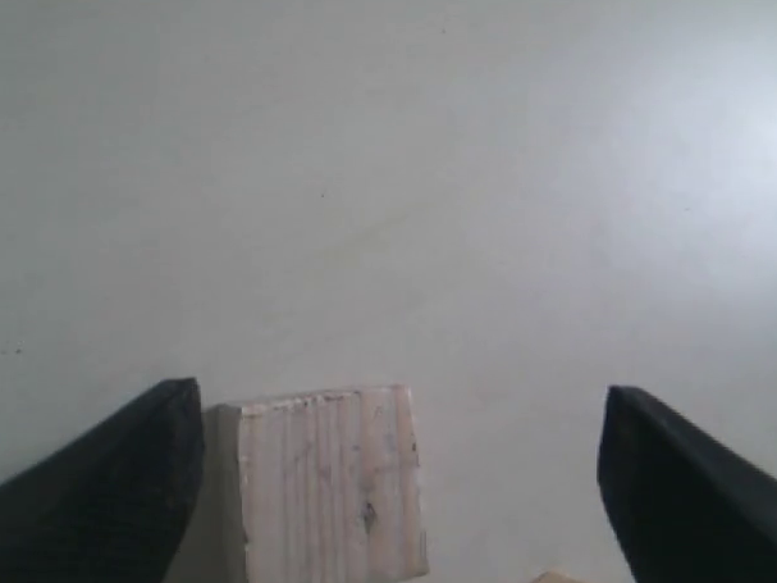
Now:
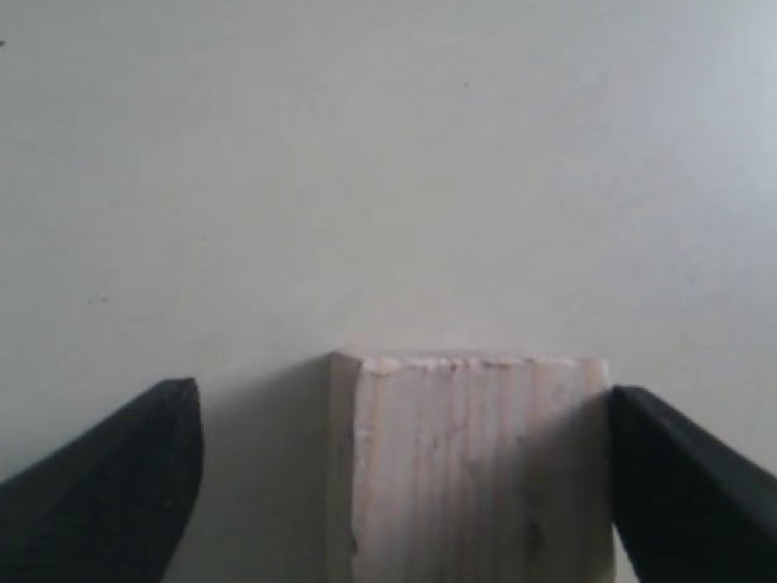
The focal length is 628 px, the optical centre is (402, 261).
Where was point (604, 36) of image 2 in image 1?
[435, 167]
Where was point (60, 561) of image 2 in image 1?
on the gripper
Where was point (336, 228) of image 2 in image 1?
[225, 298]
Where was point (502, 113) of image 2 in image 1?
[358, 218]
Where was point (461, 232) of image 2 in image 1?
[322, 304]
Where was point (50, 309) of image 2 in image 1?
out of view
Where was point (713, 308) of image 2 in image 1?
[506, 367]
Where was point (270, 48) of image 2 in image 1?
[183, 160]
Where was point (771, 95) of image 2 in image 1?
[552, 215]
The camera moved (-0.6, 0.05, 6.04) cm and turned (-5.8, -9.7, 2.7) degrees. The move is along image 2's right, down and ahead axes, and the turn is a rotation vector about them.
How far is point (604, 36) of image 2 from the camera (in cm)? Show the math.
Same point in image 1: (435, 167)
Lens distortion: small
With the camera's turn undone = (435, 167) rotated by (5.8, 9.7, -2.7) degrees = (539, 94)
Shift in x = 539 - 604 = -65 px
Pixels from centre = 539 - 402 = 137 px
Depth = (focal length * move right - pixels from centre * move ahead) / shift = (628 * (-0.6) - 137 * 6.04) / (-65) = (-376.8 - 827.48) / (-65) = -1204.28 / (-65) = 18.5 cm
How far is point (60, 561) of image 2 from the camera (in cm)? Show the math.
Same point in image 1: it moves with the camera, so can't triangulate
Estimated depth: about 7.3 cm
